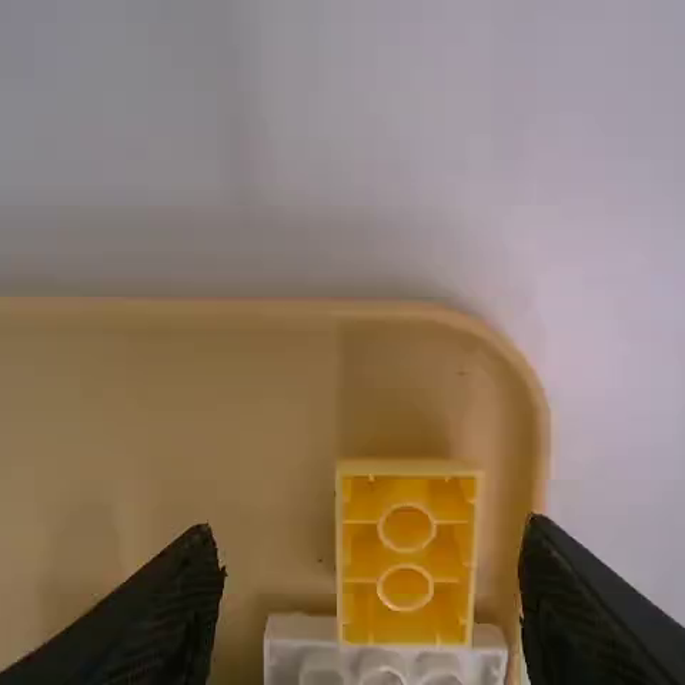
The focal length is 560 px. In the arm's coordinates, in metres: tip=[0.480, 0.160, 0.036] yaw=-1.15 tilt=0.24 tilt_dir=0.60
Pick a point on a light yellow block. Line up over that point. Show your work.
Light yellow block: at (406, 513)
Going straight down, the gripper lands at: (375, 460)
Gap right in the image ≈ 0.007 m
Gap up in the image ≈ -0.013 m
Image right, in the arm's axes = (cos(yaw), sin(yaw)) = (cos(-1.15), sin(-1.15)) = (0.408, -0.913)
Image up, in the arm's axes = (-sin(yaw), cos(yaw)) = (0.913, 0.408)
Move = gap right × image right + gap up × image up = 0.007 × (0.408, -0.913) + (-0.013) × (0.913, 0.408) = (-0.009, -0.012) m
Target = tip + move = (0.480, 0.160) + (-0.009, -0.012) = (0.471, 0.148) m
Length of the move = √((-0.009)² + (-0.012)²) = 0.015 m
Lined up before the move (within 0.02 m)? 0.015 < 0.02, so yes
